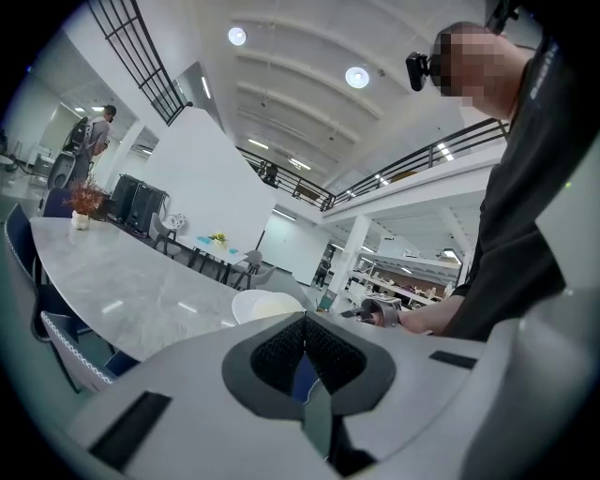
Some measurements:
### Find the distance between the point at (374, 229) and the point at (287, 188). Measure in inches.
129.6in

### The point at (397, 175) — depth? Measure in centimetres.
244.2cm

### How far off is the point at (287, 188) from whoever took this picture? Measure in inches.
195.5in

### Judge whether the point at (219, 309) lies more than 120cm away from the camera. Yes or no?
no

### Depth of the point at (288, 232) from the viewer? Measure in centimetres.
526.3cm

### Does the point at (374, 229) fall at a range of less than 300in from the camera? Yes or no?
yes

